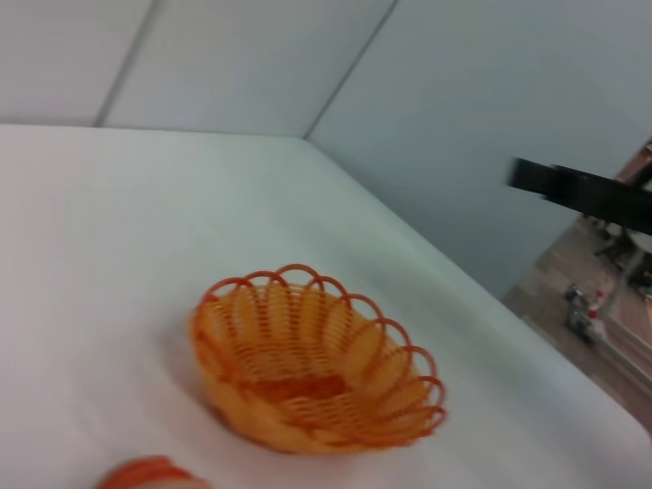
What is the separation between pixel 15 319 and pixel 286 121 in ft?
1.819

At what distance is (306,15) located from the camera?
2.230 ft

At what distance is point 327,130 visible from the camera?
0.906 m

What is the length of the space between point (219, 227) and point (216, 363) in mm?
209

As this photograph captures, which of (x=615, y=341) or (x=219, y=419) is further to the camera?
(x=615, y=341)

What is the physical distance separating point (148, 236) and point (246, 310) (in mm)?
99

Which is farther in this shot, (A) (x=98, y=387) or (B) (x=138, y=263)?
(B) (x=138, y=263)

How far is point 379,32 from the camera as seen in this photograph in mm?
848

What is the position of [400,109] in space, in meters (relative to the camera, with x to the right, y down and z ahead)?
(0.114, -0.192, 0.866)

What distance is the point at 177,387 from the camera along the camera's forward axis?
13.73 inches

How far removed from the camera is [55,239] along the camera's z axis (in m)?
0.388

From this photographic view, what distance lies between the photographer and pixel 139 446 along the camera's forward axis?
30.2 cm

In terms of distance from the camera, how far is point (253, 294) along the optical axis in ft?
1.359

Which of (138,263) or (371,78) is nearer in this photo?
(138,263)

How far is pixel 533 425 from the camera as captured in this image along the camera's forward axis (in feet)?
1.932

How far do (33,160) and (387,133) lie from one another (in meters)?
0.539

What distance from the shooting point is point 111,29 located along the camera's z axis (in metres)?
0.477

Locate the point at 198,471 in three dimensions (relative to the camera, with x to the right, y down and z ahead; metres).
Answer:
(-0.060, 0.112, 0.311)

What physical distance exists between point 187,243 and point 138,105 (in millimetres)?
165

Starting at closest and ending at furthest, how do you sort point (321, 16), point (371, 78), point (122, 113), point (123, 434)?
point (123, 434) → point (122, 113) → point (321, 16) → point (371, 78)

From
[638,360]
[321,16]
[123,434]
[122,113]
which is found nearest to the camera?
[123,434]

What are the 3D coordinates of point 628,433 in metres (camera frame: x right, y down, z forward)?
(0.357, 0.216, 0.726)

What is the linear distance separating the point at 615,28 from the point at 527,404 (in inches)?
18.57
